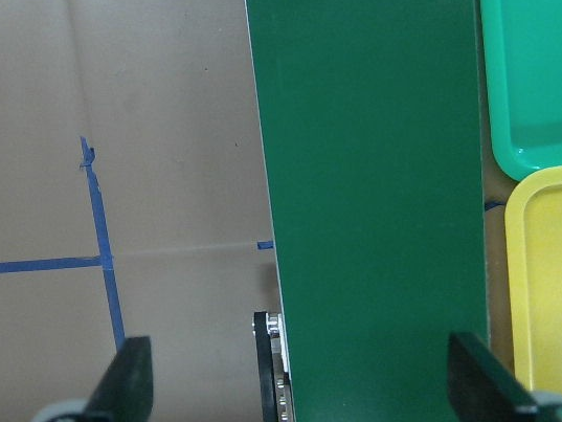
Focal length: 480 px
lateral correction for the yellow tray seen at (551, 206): right
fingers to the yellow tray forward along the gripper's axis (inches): 9.5
